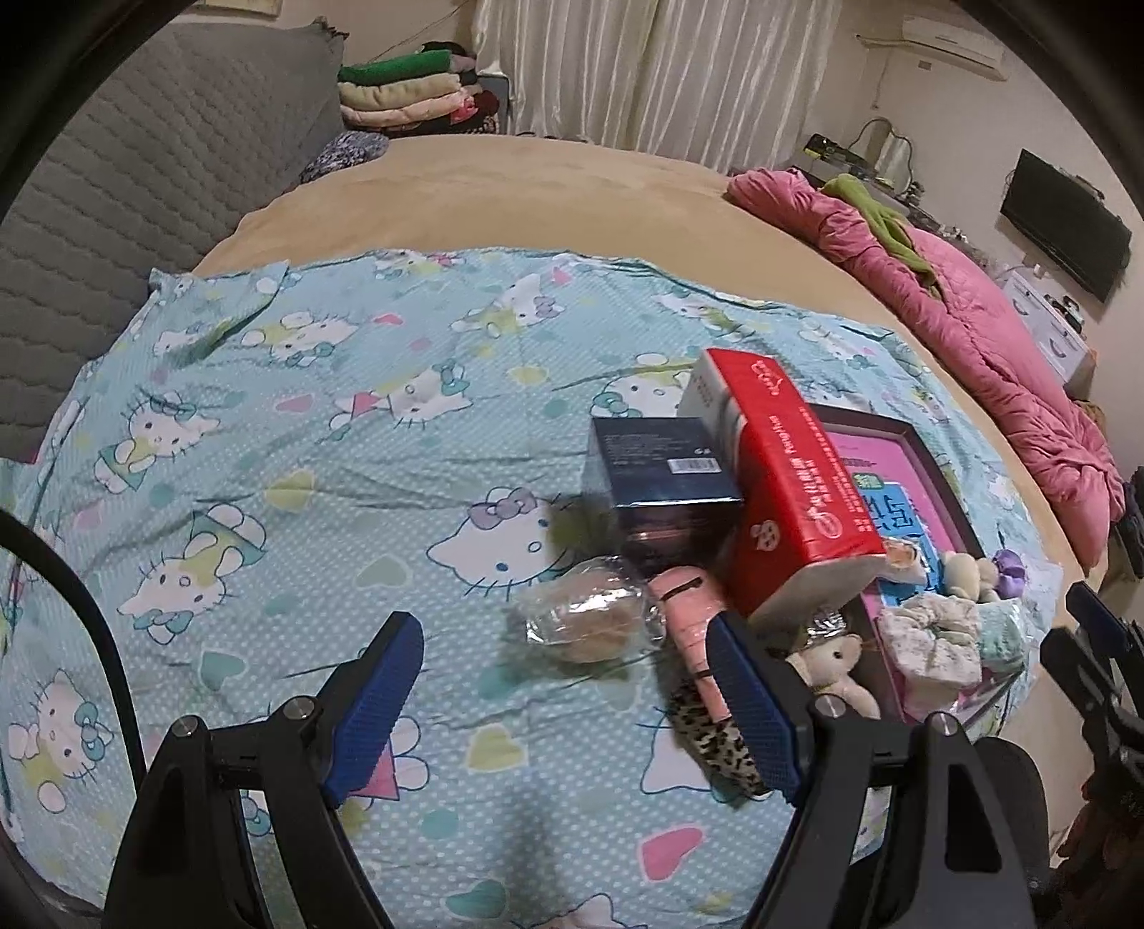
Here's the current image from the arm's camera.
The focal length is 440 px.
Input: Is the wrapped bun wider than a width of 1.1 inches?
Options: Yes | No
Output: Yes
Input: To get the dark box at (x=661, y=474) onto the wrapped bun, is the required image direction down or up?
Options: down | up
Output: down
